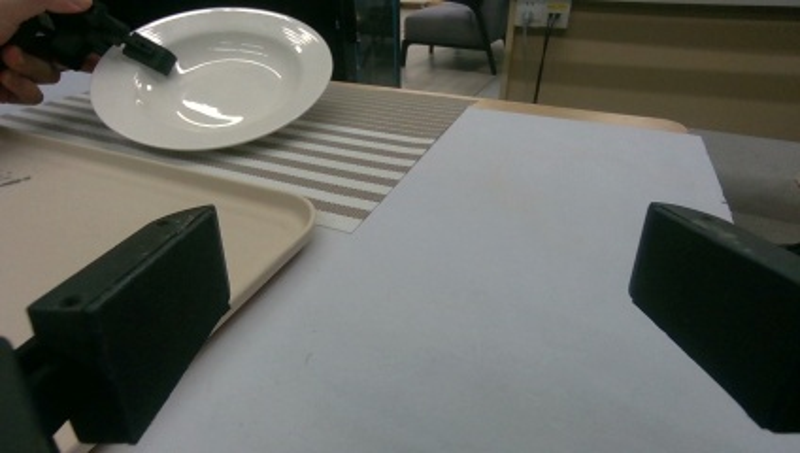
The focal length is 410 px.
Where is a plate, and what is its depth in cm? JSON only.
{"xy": [212, 76], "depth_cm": 40.6}
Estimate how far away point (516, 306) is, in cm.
19.3
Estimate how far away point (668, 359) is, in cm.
16.6
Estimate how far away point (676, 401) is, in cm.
15.1
